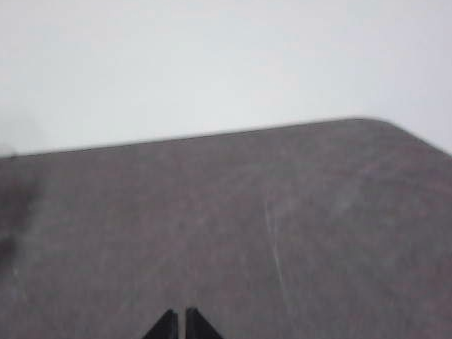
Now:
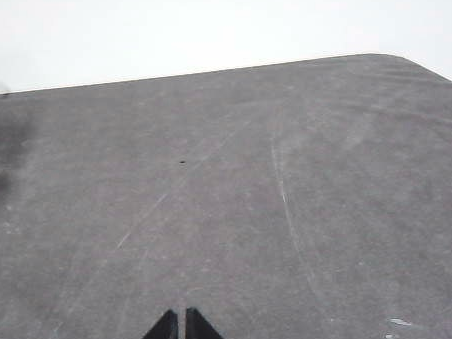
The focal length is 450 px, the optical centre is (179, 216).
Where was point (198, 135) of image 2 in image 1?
[196, 199]
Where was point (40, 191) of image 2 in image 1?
[45, 255]
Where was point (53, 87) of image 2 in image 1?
[58, 150]
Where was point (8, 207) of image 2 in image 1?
[15, 272]
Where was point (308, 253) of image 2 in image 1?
[301, 320]
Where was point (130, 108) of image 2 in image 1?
[131, 171]
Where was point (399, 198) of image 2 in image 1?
[386, 264]
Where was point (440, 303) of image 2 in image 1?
out of view
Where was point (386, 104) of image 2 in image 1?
[373, 169]
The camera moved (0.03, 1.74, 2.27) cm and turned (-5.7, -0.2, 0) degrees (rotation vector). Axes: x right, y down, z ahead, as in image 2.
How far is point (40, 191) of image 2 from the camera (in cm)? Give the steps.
Match in image 1: (45, 255)
Lens distortion: small
Without the rotation = (45, 255) rotated by (5.7, 0.2, 0) degrees = (47, 210)
Disparity in y = 210 - 191 = 19 px
Pixels from centre = 210 - 216 = -6 px
Depth = (focal length * move down - pixels from centre * move ahead) / disparity = (450 * 1.74 - (-6) * 2.27) / 19 = (783 - (-13.62)) / 19 = 796.62 / 19 = 41.9 cm
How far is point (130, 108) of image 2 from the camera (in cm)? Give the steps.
Match in image 1: (131, 171)
Lens distortion: small
Without the rotation = (131, 171) rotated by (5.7, 0.2, 0) degrees = (132, 125)
Disparity in y = 125 - 108 = 17 px
Pixels from centre = 125 - 216 = -91 px
Depth = (focal length * move down - pixels from centre * move ahead) / disparity = (450 * 1.74 - (-91) * 2.27) / 17 = (783 - (-206.57)) / 17 = 989.57 / 17 = 58.2 cm
